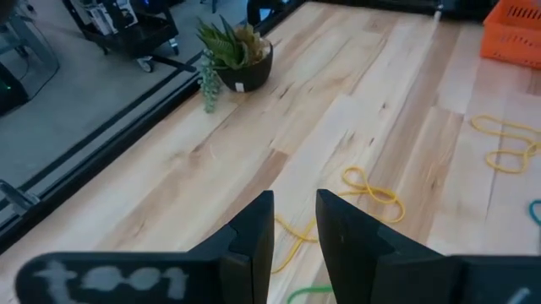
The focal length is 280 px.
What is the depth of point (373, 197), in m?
0.310
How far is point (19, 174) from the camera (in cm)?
161.8
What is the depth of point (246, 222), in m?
0.076
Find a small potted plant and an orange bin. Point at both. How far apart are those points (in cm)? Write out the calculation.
Small potted plant: pixel (237, 53), depth ≈ 40.4 cm
Orange bin: pixel (511, 37), depth ≈ 41.2 cm
Difference in the image plane ≈ 41.6 cm
Depth difference = 41.2 − 40.4 = 0.8 cm
Straight-line distance = √(difference in the image plane² + depth difference²) = √(41.6² + 0.8²) = 41.6 cm
